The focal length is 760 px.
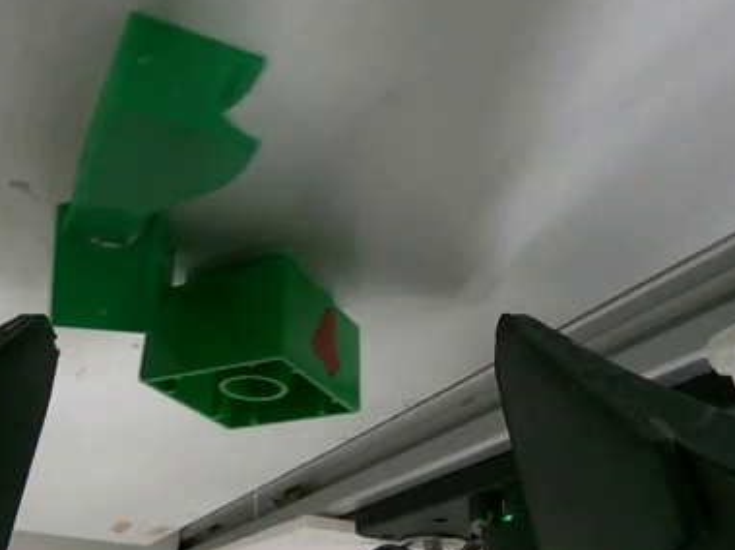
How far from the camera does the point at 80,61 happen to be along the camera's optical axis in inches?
3.88

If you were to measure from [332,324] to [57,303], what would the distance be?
5.5cm

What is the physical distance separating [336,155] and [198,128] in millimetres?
33

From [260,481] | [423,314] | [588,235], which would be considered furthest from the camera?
[260,481]

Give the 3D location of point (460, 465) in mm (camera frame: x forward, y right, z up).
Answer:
(270, 32, -66)

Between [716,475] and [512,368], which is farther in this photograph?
[512,368]

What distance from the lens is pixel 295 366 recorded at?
5.14 inches

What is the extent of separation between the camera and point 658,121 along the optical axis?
0.366 feet

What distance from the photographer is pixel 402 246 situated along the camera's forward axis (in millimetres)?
141

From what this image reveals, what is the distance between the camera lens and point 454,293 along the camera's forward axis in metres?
0.158

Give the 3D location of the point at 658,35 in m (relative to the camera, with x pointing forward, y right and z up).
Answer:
(0.097, 0.036, 0.030)

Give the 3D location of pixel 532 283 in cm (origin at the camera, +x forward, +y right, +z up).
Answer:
(15.5, 3.2, -0.2)

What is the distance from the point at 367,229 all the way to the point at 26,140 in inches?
2.33

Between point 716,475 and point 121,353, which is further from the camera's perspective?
point 121,353

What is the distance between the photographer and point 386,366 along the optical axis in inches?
7.60

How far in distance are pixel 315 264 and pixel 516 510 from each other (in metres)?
0.144

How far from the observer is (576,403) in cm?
11.2

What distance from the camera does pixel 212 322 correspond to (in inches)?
5.30

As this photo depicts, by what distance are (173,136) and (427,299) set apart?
0.270ft

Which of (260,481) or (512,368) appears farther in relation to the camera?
(260,481)

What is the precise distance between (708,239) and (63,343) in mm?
143

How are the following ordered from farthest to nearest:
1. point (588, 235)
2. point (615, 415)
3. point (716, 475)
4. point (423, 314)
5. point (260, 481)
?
point (260, 481)
point (423, 314)
point (588, 235)
point (615, 415)
point (716, 475)

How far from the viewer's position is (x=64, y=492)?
1.039ft
